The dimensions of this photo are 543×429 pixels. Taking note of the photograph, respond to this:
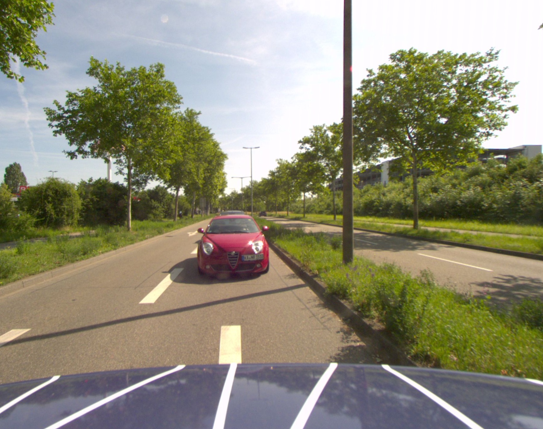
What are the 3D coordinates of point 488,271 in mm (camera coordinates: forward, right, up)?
(8925, 5791, -1551)

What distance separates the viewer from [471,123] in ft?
50.3

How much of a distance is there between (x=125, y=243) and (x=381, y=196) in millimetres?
43942

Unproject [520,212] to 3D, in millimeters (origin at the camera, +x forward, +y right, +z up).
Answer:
(25878, 19035, 150)

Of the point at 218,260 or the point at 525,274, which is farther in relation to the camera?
the point at 525,274

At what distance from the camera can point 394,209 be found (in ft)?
139

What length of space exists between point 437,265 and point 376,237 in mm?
8835

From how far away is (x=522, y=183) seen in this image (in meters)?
29.3

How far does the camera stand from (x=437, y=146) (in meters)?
16.9

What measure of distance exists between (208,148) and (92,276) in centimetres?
2529

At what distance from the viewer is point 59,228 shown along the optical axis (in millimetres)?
20757

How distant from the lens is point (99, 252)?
1025cm

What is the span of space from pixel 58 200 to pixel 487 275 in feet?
80.5

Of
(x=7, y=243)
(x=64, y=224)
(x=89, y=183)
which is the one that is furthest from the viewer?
(x=89, y=183)

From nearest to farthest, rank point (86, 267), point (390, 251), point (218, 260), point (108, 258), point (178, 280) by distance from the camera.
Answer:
point (218, 260) → point (178, 280) → point (86, 267) → point (108, 258) → point (390, 251)

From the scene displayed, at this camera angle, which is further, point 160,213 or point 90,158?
point 160,213

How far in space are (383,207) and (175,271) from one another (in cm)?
4265

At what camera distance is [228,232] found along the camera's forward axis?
31.3 ft

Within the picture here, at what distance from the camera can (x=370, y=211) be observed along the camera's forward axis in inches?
2005

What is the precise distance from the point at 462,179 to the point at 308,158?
67.3 ft

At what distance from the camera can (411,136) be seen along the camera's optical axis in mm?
20428

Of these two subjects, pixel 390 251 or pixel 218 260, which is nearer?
pixel 218 260

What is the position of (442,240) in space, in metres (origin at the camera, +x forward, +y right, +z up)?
(15.30, 7.94, -1.21)
